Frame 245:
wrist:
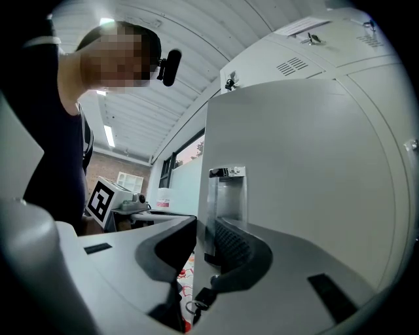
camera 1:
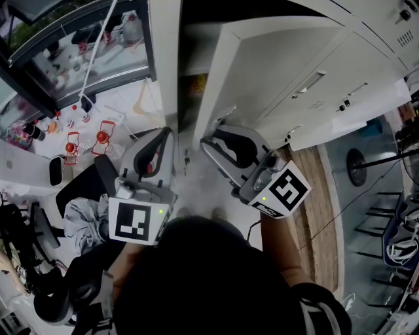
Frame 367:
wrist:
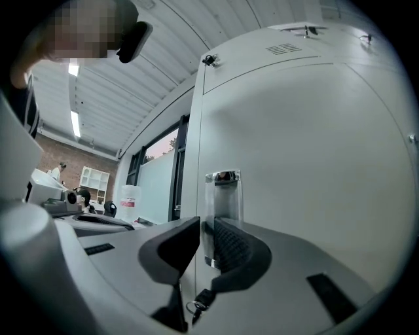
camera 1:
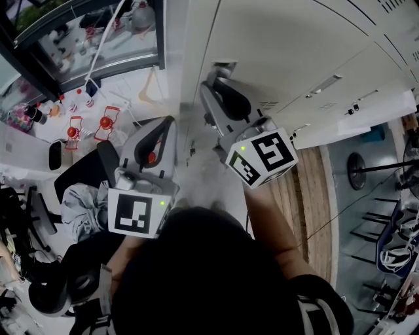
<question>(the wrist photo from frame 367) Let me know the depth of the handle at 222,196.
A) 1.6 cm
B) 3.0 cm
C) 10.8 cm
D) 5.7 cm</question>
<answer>C)</answer>
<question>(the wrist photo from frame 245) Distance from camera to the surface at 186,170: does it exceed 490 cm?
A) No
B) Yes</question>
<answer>A)</answer>
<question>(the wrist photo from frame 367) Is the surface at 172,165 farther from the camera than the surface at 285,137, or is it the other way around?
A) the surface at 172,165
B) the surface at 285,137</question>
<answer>A)</answer>
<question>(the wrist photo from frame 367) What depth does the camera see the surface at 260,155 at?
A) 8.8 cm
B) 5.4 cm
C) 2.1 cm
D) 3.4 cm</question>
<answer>A)</answer>
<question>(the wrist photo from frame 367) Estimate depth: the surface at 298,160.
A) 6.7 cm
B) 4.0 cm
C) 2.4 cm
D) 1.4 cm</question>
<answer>A)</answer>
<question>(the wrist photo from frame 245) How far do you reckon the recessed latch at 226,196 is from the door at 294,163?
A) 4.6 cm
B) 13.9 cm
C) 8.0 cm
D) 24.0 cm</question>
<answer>C)</answer>
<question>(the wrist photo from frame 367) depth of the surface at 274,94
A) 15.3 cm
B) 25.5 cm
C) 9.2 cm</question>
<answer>C)</answer>
